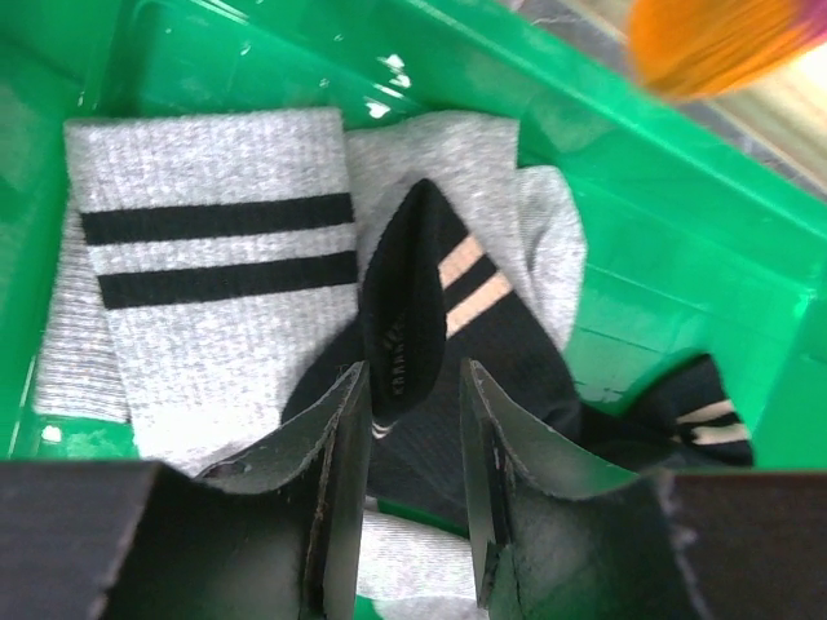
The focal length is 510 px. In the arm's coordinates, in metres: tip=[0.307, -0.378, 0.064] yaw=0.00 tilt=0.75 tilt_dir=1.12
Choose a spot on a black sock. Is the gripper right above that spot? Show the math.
Black sock: pixel (408, 286)
Going straight down, the gripper lands at: (407, 369)
Offset right in the picture ≈ 0.005 m
Offset up in the picture ≈ 0.024 m
Picture right, in the arm's axes = (cos(yaw), sin(yaw)) = (cos(0.00), sin(0.00)) = (1.000, 0.000)
Picture up, in the arm's axes = (-sin(yaw), cos(yaw)) = (0.000, 1.000)
Move = offset right × picture right + offset up × picture up = 0.005 × (1.000, 0.000) + 0.024 × (0.000, 1.000) = (0.005, 0.024) m
Goal = tip + move = (0.307, -0.378) + (0.005, 0.024) = (0.312, -0.354) m
Length of the move = √(0.005² + 0.024²) = 0.025 m
Lined up (within 0.02 m)? 0.025 ≥ 0.02, so no
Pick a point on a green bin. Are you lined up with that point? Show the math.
Green bin: pixel (646, 260)
Going straight down, the gripper lands at: (407, 369)
Offset right in the picture ≈ 0.129 m
Offset up in the picture ≈ 0.024 m
Picture right, in the arm's axes = (cos(yaw), sin(yaw)) = (cos(0.00), sin(0.00)) = (1.000, 0.000)
Picture up, in the arm's axes = (-sin(yaw), cos(yaw)) = (0.000, 1.000)
Move = offset right × picture right + offset up × picture up = 0.129 × (1.000, 0.000) + 0.024 × (0.000, 1.000) = (0.129, 0.024) m
Goal = tip + move = (0.307, -0.378) + (0.129, 0.024) = (0.436, -0.354) m
Length of the move = √(0.129² + 0.024²) = 0.131 m
Lined up (within 0.02 m)? 0.131 ≥ 0.02, so no
